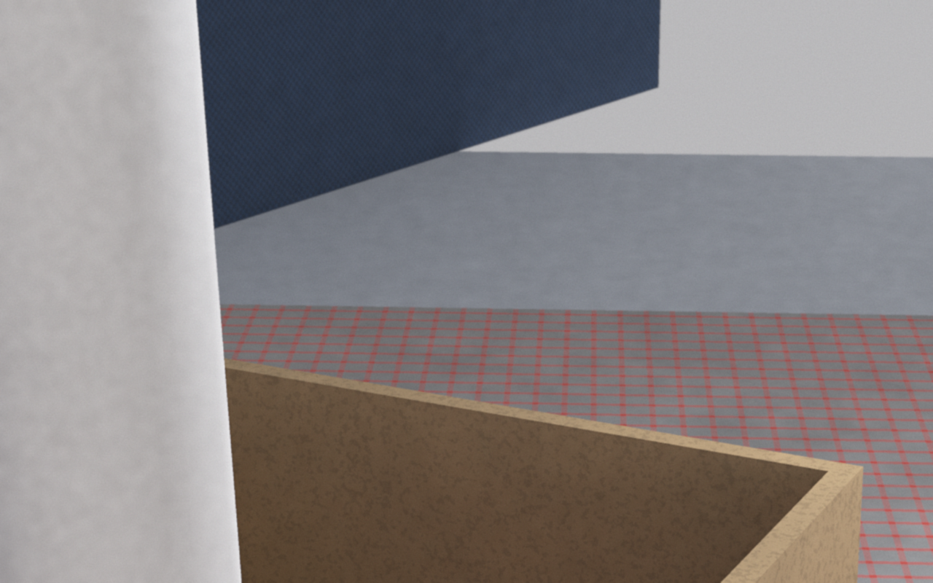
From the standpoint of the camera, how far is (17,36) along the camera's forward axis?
2.225ft

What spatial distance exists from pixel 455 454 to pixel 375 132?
4142mm

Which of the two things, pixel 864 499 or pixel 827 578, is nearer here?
pixel 827 578

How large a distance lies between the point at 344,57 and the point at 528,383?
350.8 centimetres

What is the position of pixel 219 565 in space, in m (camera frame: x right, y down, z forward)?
(-0.076, 0.084, 0.742)

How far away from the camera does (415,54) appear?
5.37 metres

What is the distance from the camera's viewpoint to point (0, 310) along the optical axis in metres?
0.70

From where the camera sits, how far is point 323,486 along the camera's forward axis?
1.23 metres

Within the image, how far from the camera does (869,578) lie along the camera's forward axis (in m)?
1.41

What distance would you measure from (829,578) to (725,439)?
0.54 meters

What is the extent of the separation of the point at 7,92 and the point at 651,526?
545 mm

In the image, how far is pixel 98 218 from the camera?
69.2 centimetres

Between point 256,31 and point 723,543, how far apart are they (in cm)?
389.0

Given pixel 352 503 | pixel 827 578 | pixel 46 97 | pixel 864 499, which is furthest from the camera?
pixel 864 499

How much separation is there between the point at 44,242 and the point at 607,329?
1176mm

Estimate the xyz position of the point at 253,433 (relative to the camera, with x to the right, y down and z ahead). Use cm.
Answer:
(-11.0, 7.3, 124.5)

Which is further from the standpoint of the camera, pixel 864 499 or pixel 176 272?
pixel 864 499

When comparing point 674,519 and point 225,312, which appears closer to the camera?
point 674,519

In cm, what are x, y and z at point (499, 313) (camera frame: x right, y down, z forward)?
(2.6, 1.7, 188.3)

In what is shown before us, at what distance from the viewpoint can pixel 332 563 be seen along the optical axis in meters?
1.25

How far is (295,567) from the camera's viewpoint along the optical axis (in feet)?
4.12

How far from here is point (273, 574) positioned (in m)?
1.26

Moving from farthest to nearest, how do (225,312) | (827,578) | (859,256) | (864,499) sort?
(859,256) → (225,312) → (864,499) → (827,578)
